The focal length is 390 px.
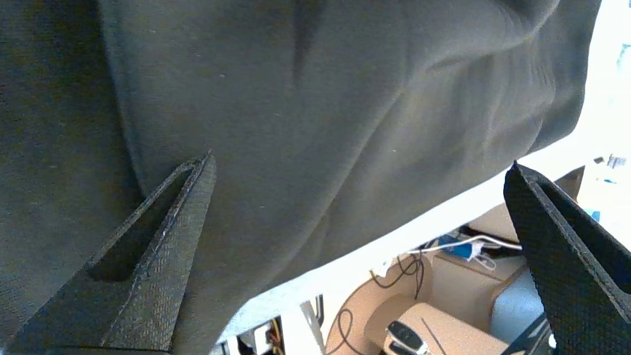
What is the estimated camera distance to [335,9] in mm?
152

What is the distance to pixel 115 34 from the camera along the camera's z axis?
115 millimetres

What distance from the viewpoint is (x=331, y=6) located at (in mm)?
151

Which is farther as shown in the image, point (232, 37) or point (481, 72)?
point (481, 72)

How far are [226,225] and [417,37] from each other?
0.355ft

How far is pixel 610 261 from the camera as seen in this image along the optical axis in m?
0.09

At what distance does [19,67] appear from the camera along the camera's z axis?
0.363 ft

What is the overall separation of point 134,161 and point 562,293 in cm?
12.6

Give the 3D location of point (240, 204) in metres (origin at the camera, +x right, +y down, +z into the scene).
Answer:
(-0.028, 0.010, 0.151)

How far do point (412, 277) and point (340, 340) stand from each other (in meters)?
0.37

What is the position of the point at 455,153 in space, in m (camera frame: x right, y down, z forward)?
(0.096, -0.017, 0.268)

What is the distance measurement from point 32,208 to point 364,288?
1.18 meters

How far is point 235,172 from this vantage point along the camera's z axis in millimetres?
145

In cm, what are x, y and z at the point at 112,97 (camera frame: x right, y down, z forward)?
(-6.4, -2.5, 12.6)

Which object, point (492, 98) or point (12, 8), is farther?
point (492, 98)

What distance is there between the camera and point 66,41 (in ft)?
0.38

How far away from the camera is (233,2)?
0.13m

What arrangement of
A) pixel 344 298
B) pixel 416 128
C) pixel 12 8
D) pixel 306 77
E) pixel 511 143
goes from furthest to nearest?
1. pixel 344 298
2. pixel 511 143
3. pixel 416 128
4. pixel 306 77
5. pixel 12 8

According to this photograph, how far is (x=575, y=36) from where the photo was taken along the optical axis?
0.39m

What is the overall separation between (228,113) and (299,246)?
0.223ft

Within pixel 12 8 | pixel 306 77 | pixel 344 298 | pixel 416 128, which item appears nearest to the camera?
pixel 12 8

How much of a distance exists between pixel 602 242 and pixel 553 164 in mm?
677

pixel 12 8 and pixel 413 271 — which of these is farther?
pixel 413 271
